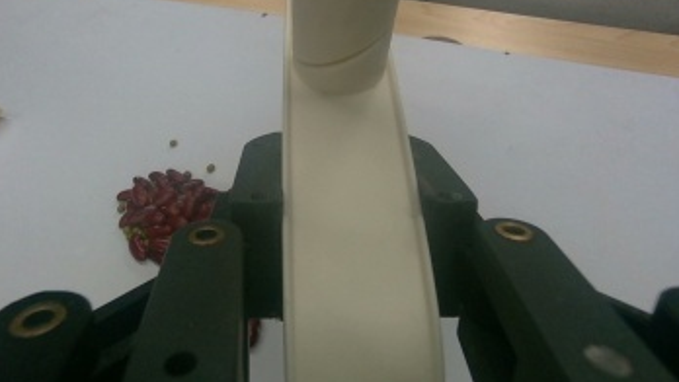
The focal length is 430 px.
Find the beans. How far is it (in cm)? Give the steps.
Pixel: (162, 207)
Edge pixels: (127, 238), (193, 177)
Span in the image = sqrt((193 - 127)^2 + (238 - 177)^2) = 90 px
Physical span ≈ 4.9 cm
Distance = focal length * physical span / span in the image = 430 * 4.9 / 90 = 23.4 cm
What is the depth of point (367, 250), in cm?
7.6
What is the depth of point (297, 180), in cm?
8.4
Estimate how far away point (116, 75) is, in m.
0.319
